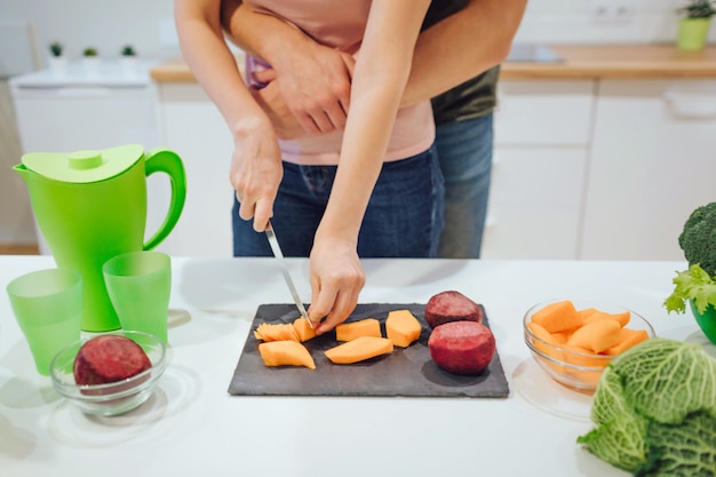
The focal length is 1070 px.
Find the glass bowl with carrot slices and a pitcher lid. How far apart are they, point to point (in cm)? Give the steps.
Glass bowl with carrot slices: pixel (581, 338), depth ≈ 114.6 cm
Pitcher lid: pixel (84, 164), depth ≈ 123.4 cm
Difference across the image ≈ 59.0 cm
Depth difference = 123.4 - 114.6 = 8.8 cm
Straight-line distance = √(difference across the image² + depth difference²) = √(59.0² + 8.8²) = 59.7 cm
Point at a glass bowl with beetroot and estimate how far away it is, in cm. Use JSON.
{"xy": [110, 371], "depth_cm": 109.3}
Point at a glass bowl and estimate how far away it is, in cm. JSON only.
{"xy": [571, 358], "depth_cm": 113.1}
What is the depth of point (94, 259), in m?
1.261
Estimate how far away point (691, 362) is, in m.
0.996
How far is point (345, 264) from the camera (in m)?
1.242
